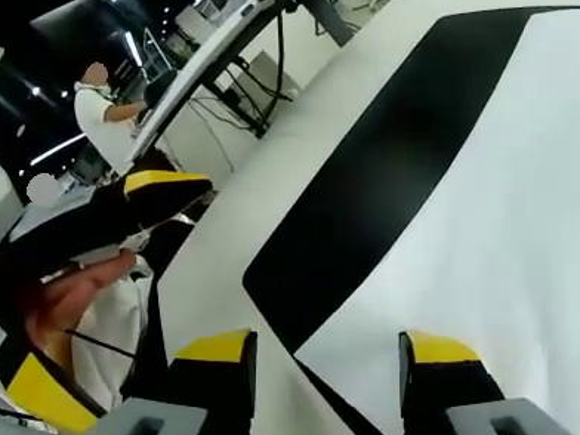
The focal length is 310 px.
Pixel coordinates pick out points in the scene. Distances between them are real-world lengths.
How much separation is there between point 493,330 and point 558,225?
0.159 feet

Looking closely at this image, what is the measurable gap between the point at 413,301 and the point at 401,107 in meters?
0.14

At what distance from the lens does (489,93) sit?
149mm

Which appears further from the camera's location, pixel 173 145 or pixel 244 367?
pixel 173 145

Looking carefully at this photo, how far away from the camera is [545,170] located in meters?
0.10

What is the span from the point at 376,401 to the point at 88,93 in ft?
7.18

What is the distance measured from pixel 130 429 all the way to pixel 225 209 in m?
0.28

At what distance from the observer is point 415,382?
2.98 inches

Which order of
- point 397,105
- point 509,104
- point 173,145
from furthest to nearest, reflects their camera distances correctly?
point 173,145 > point 397,105 > point 509,104

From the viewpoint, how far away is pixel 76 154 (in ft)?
14.53

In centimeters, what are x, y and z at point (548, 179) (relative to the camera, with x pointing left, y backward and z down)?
(-10.9, -9.9, -1.5)

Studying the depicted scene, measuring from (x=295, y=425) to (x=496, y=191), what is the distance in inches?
5.75

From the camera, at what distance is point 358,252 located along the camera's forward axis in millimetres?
163

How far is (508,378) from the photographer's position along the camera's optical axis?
76mm

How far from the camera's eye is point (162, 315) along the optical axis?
0.996ft

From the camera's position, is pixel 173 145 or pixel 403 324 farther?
pixel 173 145

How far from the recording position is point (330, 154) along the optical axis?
0.24 meters

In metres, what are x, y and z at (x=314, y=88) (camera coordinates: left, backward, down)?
(-0.027, -0.348, -0.154)

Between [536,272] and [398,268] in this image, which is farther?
[398,268]

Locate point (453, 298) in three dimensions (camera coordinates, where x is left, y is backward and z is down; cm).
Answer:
(-6.4, -10.9, 3.3)

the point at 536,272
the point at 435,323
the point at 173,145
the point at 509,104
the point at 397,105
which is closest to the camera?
the point at 536,272

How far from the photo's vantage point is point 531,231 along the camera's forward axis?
0.10 metres

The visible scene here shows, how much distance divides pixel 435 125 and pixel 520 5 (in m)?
0.16
